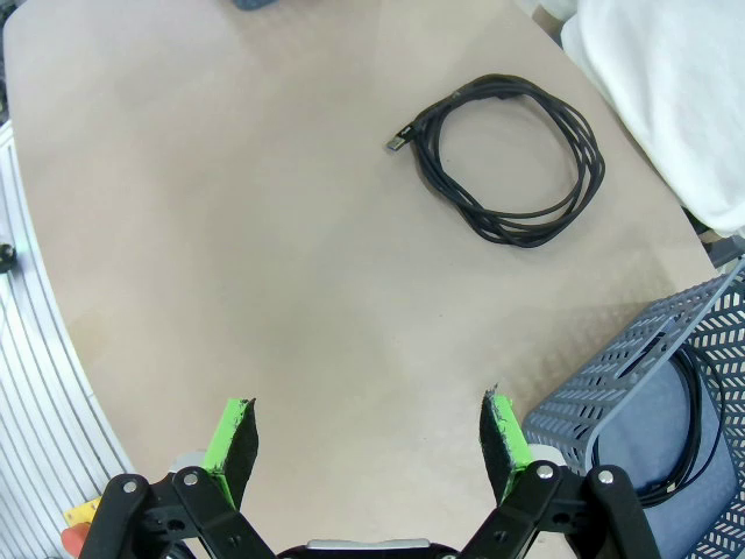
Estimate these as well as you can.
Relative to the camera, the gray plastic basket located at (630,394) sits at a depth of 21 centimeters.
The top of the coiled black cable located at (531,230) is 3 centimeters above the table.
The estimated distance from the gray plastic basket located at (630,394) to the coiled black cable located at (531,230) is 18 centimeters.
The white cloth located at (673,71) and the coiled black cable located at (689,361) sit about 29 centimeters from each other.
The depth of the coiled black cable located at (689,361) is 33 centimeters.
